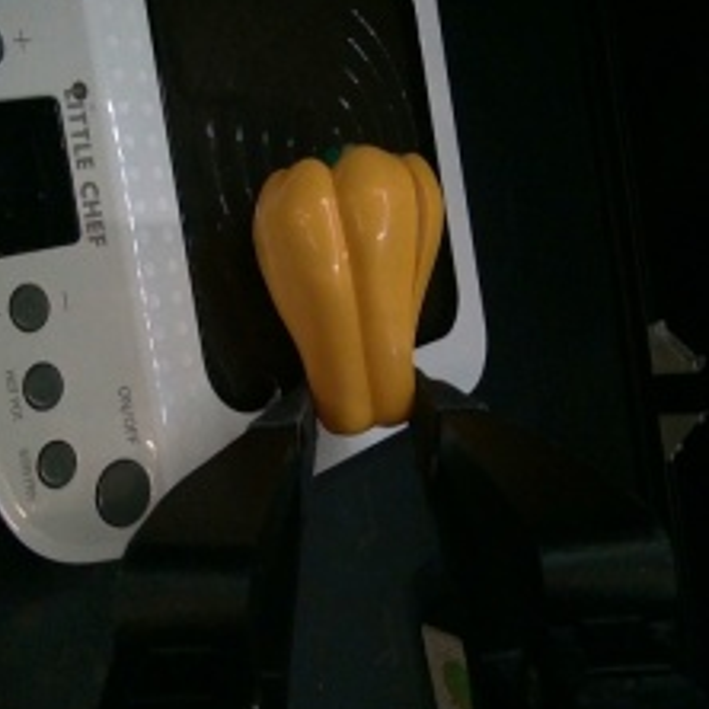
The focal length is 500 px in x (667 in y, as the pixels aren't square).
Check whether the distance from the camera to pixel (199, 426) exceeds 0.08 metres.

yep

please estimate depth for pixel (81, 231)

0.123 metres

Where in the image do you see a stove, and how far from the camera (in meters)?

(43, 253), 0.119 metres

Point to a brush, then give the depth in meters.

The camera can't see the brush from here.

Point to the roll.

I can't find the roll in this picture.

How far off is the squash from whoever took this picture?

0.126 metres

